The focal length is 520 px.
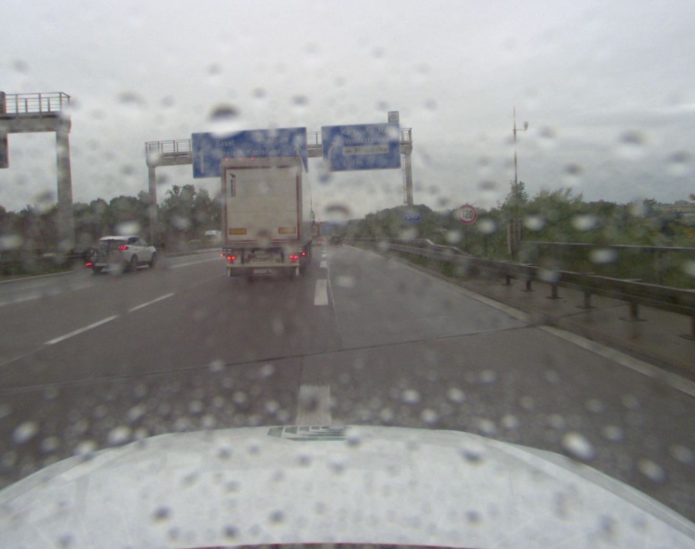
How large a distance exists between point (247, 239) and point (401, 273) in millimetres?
6451

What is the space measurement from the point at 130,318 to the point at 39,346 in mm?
2361

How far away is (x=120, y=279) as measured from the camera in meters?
17.7

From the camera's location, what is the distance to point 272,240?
50.4ft

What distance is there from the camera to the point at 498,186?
19.7 meters

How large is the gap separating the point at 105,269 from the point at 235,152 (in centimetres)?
2143

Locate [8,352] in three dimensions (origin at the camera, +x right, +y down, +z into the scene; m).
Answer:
(-4.50, 1.02, 6.57)

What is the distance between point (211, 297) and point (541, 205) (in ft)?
44.9

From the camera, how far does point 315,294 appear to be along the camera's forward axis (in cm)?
1277

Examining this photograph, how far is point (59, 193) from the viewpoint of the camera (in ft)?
82.3

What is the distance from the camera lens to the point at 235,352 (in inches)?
262

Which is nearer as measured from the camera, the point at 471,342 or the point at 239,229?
the point at 471,342

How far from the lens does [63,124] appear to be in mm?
25203

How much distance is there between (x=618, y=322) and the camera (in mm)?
8129

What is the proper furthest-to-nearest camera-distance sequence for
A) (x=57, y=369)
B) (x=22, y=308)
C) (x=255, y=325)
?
(x=22, y=308) → (x=255, y=325) → (x=57, y=369)

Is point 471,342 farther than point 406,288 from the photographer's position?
No

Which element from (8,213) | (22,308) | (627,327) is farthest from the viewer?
(8,213)

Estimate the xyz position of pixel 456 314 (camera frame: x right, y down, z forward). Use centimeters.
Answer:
(189, 68, 943)

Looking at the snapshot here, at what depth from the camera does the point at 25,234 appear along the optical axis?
5436 centimetres

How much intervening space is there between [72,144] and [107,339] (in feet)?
123

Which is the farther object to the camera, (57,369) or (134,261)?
(134,261)

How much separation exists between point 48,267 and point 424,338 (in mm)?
20754

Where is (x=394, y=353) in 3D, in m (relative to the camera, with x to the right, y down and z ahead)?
(0.56, 0.94, 6.55)
